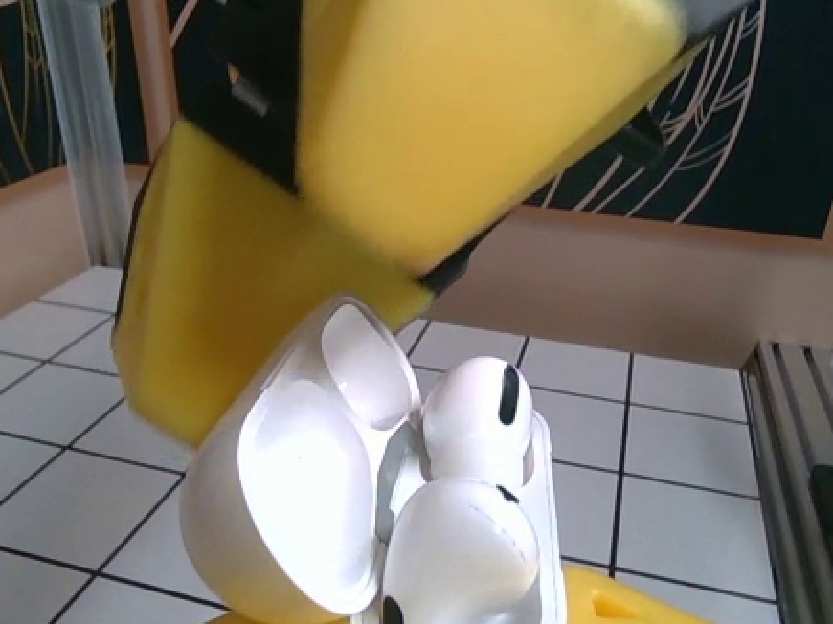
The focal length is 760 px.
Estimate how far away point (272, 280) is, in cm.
12.4
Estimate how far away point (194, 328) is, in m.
0.11
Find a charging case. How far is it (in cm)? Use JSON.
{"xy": [299, 479], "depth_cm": 7.1}
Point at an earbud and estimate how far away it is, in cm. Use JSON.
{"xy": [462, 563], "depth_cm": 7.0}
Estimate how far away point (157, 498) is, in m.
0.52
